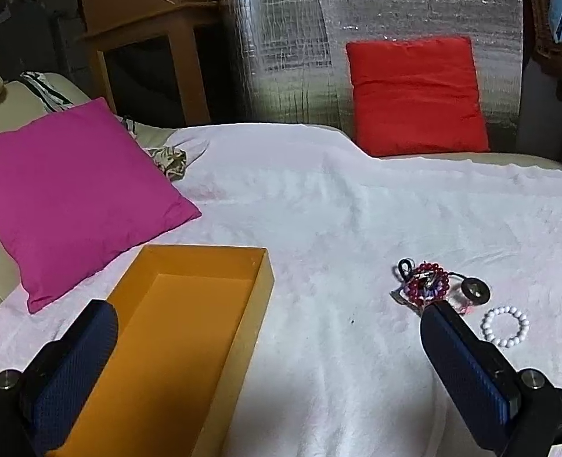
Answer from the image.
Can the camera see the box right now? (yes/no) yes
between pixel (146, 97) and pixel (205, 301) which is further from camera pixel (146, 97)
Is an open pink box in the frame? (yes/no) no
What's the distance from my viewpoint to pixel (29, 35)? approx. 3045mm
